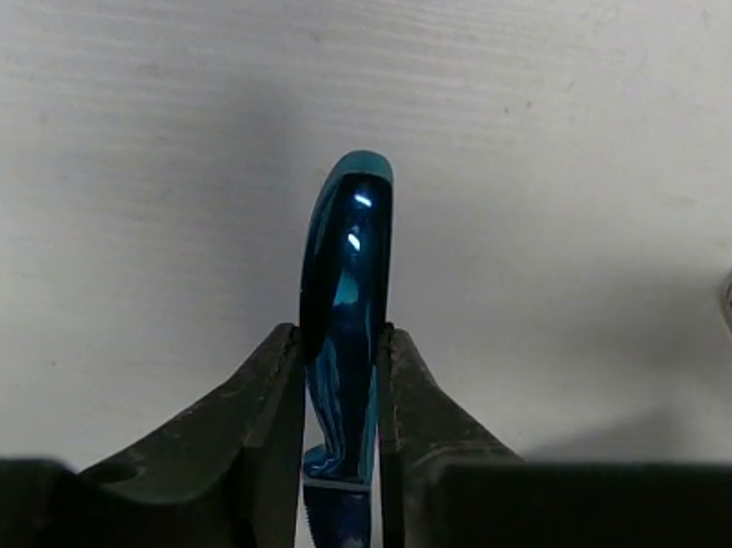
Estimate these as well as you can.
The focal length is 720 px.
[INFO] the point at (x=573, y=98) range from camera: 18.2 centimeters.
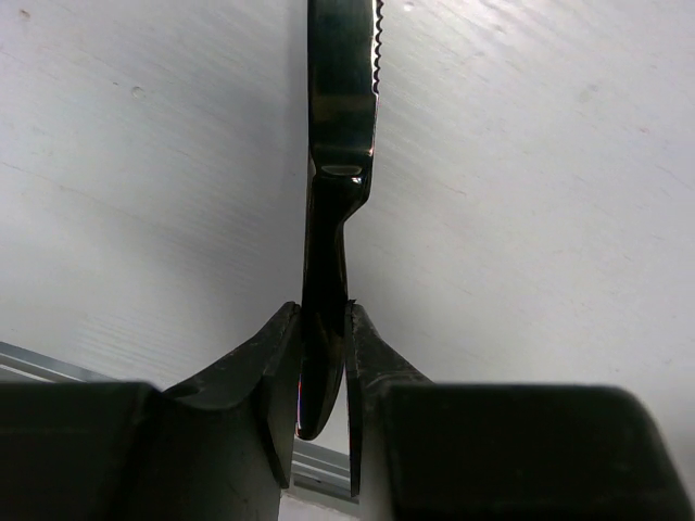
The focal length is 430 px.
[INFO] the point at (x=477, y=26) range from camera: 12.6 centimeters.
